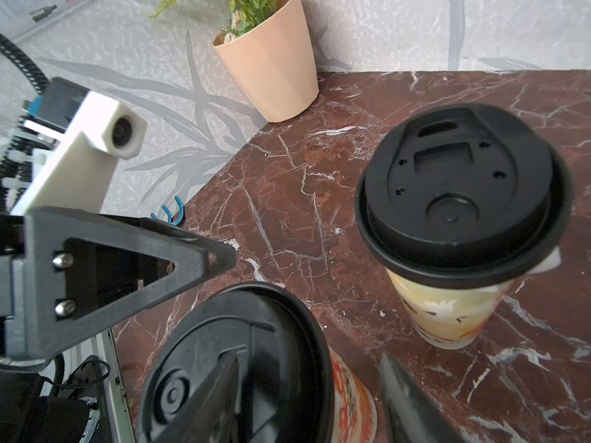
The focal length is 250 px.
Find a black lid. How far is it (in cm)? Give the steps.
Pixel: (460, 192)
Edges: (420, 282), (510, 114)
Size in the image = √((510 − 420)² + (282 − 114)²) = 191 px
True size ≈ 7.9 cm
Distance = focal length × true size / size in the image = 250 × 7.9 / 191 = 10.3 cm
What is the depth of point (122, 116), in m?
0.161
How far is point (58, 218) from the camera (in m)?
0.118
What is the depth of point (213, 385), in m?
0.076
